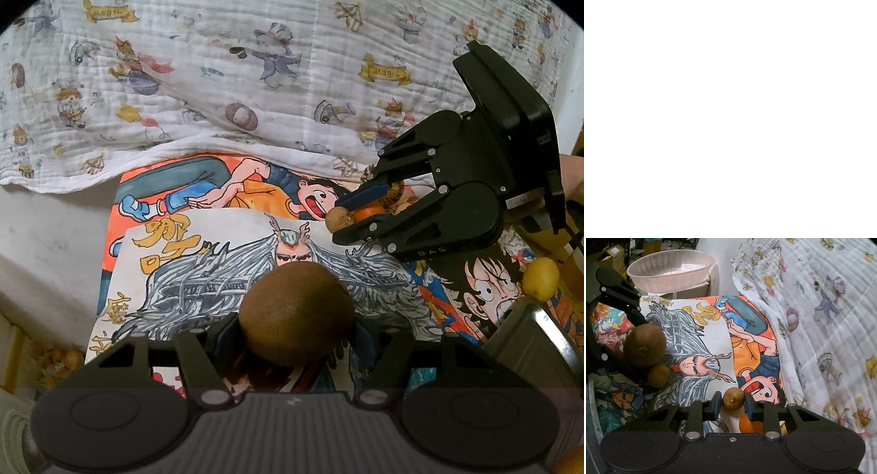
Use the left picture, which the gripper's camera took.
- The white printed quilt at (219, 91) from the brown kiwi at (296, 314), distance in meters?
- 0.241 meters
- The spot at (229, 369) from the spot at (146, 317), distance in meters?
- 0.063 meters
- The spot at (202, 105) from the spot at (205, 298), distance in meters?
- 0.206 meters
- The spot at (437, 338) from the spot at (490, 295), distance in meters?
- 0.110 meters
- Work out how far the white printed quilt at (219, 91) is from the camera's viewpoint. Use meters.
- 0.239 meters
- Find the depth of the brown kiwi at (296, 314). Use meters.
- 0.129 meters
- Need depth of the spot at (229, 369) from the camera. Use meters.
- 0.140 meters
